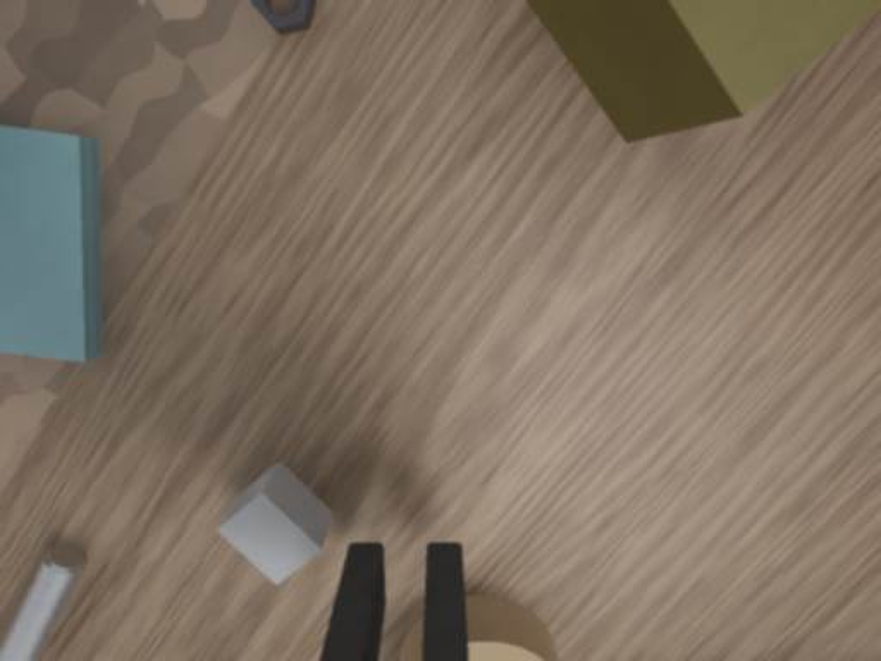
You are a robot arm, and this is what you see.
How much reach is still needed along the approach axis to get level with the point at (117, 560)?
approximately 2 cm

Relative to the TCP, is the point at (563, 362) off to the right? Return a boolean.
true

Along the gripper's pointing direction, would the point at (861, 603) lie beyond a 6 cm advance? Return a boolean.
false

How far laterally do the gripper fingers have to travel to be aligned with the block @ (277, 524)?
3 cm to the left

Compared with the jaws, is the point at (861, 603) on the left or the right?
right

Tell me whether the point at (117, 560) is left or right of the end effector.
left

